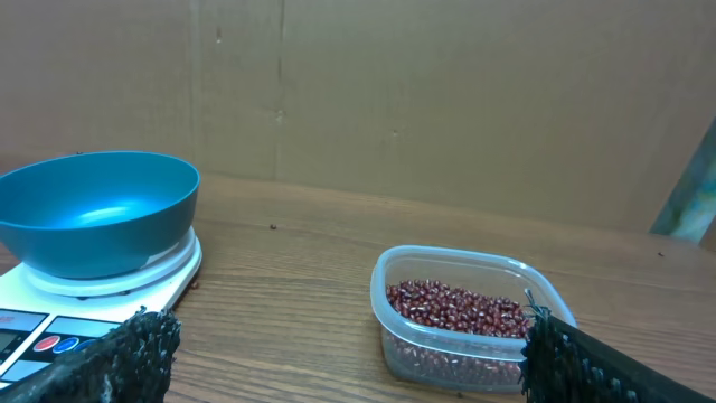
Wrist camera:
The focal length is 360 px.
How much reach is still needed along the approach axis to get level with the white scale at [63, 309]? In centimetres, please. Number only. 15.8
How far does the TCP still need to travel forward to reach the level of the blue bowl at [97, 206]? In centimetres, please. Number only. 28.0
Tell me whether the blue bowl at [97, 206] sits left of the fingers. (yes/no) yes
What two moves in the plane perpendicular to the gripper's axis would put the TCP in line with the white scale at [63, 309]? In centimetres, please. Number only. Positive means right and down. [-24.1, 13.4]
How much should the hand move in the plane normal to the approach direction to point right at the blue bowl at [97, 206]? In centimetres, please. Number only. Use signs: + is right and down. [-28.2, 9.8]
